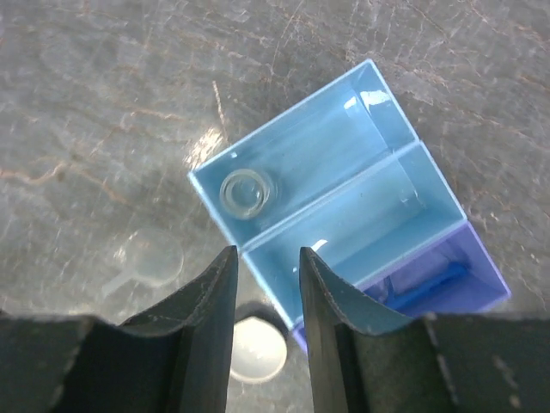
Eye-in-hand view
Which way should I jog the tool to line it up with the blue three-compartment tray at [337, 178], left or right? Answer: Right
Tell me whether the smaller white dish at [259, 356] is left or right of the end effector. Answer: Left
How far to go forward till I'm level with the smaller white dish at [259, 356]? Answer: Around 0.025 m
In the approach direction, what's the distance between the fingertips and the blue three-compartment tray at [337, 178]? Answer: Around 0.155 m
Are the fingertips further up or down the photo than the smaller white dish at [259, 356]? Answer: Up
